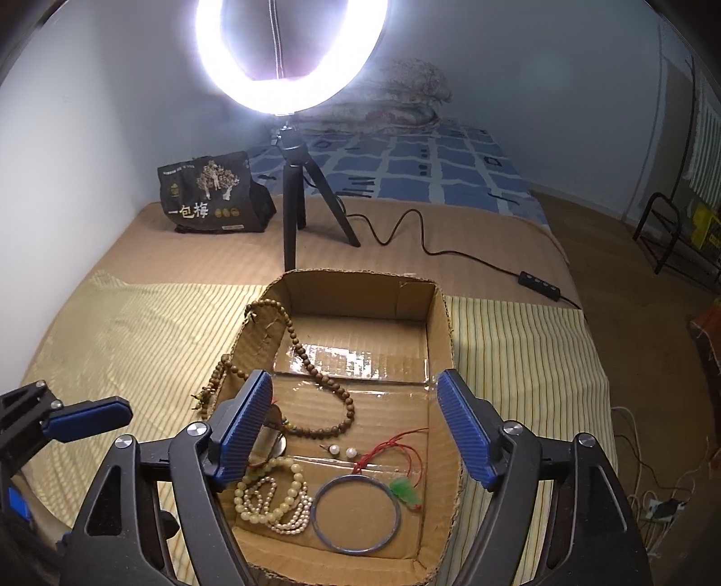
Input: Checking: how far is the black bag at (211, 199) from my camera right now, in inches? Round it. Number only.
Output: 17
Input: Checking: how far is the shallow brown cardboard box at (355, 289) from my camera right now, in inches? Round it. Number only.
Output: 11
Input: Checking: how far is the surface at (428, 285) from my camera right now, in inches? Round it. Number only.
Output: 10
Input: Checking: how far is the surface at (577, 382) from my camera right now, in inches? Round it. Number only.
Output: 9
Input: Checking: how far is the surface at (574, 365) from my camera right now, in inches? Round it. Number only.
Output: 10
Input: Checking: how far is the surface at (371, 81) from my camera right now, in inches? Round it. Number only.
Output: 30
